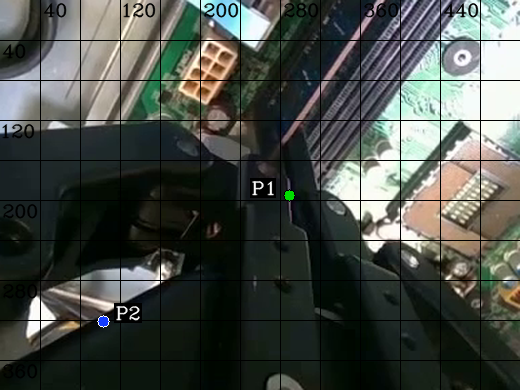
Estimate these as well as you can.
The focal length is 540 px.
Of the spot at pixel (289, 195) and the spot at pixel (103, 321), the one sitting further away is the spot at pixel (289, 195).
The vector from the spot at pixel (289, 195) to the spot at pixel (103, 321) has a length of 5.9 centimeters.
